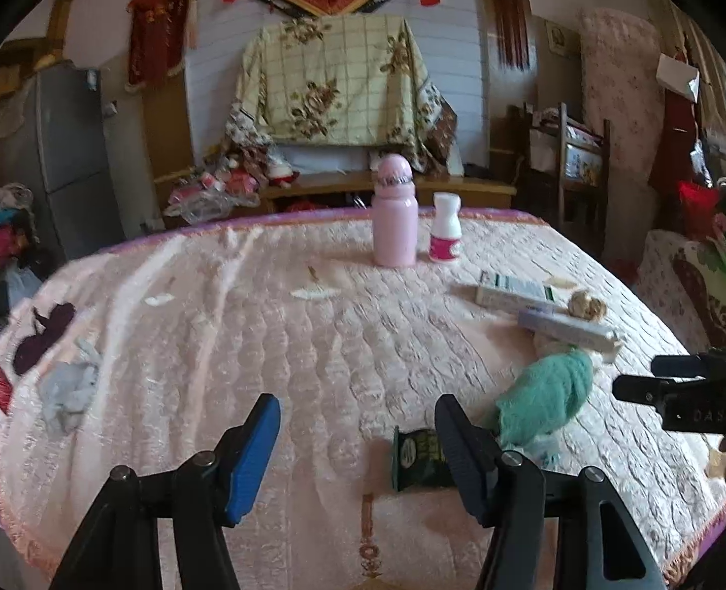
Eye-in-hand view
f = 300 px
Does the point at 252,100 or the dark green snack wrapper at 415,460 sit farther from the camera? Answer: The point at 252,100.
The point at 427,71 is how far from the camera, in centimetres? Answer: 134.2 cm.
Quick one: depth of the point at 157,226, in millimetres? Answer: 1682 mm.
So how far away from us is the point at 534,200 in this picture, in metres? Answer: 1.441 m.
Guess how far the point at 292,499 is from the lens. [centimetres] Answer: 17.0 cm.
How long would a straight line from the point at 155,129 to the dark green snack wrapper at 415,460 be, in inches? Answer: 83.5 in.
